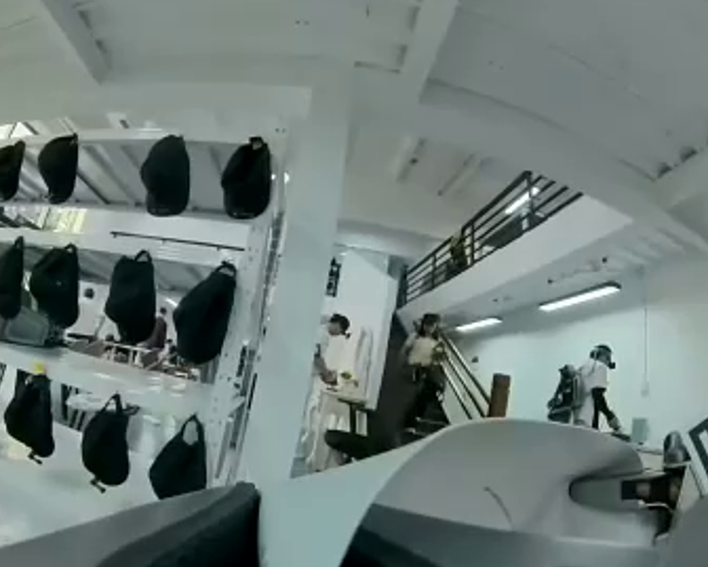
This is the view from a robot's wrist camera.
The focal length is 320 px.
Check whether the spot at (x=211, y=239) lies at a greater depth than the spot at (x=213, y=468). Format: JSON -> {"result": true}
Check whether the spot at (x=538, y=281) lies at a greater depth than the spot at (x=32, y=409). Format: JSON -> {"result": true}
Check whether the spot at (x=57, y=473) lies at a greater depth than the spot at (x=355, y=232). Format: JSON -> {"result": false}
How far apart, point to point, are the spot at (x=32, y=409) and the spot at (x=57, y=473) in centimetres? Format: JSON -> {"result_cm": 32}
How far is the spot at (x=211, y=239) located from the spot at (x=213, y=468) in centimetres? Format: JSON -> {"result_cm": 552}
How far is the spot at (x=538, y=281) located from the spot at (x=416, y=123) in centimetres? Format: JSON -> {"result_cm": 299}
Depth to the spot at (x=416, y=123), please. In centimetres, please. Format: JSON -> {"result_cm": 180}
